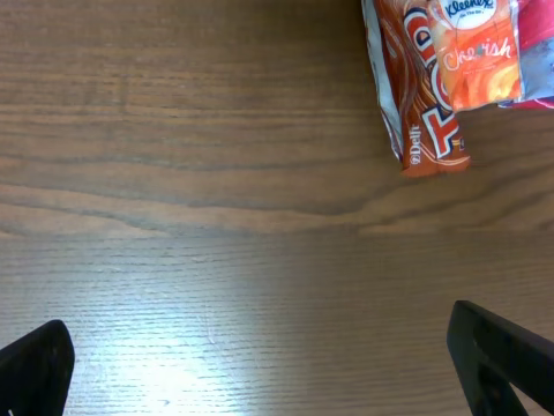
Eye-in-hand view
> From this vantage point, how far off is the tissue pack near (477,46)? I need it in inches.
Depth: 9.7 in.
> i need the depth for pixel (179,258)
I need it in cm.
Pixel (179,258) sits about 26.4 cm away.
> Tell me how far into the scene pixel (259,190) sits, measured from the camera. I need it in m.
Close to 0.268 m.
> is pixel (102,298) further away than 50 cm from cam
No.
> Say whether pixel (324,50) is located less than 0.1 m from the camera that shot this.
No.
